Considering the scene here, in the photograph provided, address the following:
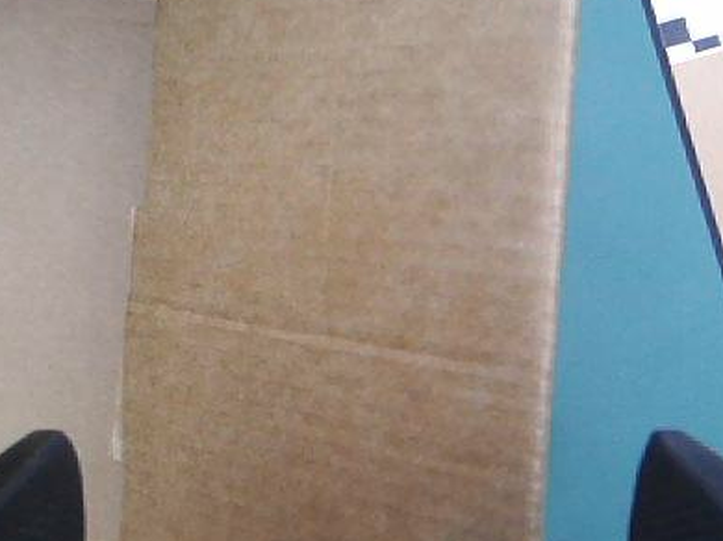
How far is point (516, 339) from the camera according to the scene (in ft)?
0.460

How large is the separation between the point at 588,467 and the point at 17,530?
0.185 m

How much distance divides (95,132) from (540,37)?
0.162 metres

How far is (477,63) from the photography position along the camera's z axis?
0.481ft

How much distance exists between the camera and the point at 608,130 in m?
0.258

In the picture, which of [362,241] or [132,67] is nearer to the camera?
[362,241]

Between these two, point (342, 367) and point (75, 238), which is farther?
point (75, 238)

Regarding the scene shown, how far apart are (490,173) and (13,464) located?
0.265 feet

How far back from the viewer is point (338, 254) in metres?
0.163

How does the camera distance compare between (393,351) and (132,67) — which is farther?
(132,67)

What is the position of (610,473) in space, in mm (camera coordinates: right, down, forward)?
(68, 56, 254)

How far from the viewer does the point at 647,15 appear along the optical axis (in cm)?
25.9

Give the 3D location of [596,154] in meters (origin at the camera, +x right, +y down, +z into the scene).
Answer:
(0.066, -0.032, 0.258)

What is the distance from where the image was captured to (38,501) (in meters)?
0.105

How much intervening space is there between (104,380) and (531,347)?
0.517ft

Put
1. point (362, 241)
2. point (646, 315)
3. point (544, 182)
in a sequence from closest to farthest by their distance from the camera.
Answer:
point (544, 182) → point (362, 241) → point (646, 315)

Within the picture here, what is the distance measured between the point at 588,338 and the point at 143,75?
14.7cm

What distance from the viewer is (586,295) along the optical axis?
25.6 centimetres

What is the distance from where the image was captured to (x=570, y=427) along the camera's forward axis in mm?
254

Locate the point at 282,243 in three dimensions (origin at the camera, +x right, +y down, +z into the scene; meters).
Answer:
(-0.015, -0.005, 0.172)

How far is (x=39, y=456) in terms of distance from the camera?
108 mm

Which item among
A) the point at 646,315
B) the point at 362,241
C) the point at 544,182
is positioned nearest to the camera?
the point at 544,182
